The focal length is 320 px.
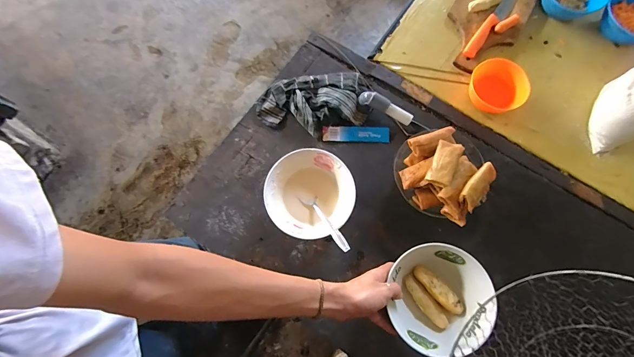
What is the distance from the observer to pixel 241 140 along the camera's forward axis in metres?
0.652

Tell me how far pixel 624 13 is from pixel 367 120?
691 millimetres

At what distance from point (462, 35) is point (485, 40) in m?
0.051

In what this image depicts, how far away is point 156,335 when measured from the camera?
66.2 centimetres

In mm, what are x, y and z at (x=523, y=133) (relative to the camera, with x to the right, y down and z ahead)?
(449, -97, 690)

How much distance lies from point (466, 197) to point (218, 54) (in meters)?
1.601

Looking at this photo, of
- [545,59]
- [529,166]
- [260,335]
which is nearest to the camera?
[529,166]

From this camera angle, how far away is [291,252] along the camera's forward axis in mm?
594

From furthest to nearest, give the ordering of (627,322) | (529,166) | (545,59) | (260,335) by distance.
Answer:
1. (260,335)
2. (545,59)
3. (529,166)
4. (627,322)

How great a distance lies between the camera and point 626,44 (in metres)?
0.768

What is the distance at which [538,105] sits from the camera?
28.01 inches

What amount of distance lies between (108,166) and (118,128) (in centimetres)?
20.2

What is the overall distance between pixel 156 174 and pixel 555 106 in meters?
1.546

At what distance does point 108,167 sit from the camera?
1.566 meters

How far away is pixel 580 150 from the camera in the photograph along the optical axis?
0.683 m

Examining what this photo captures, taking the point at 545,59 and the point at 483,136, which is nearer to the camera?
the point at 483,136

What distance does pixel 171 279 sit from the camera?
327mm

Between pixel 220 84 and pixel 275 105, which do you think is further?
pixel 220 84

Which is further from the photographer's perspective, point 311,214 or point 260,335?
point 260,335

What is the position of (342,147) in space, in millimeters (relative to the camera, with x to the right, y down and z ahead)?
(52, -63, 643)

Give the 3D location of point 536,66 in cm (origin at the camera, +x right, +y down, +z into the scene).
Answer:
(51.1, -26.0, 73.9)

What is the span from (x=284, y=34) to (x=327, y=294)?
1.676 meters

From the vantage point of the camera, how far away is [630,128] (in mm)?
632
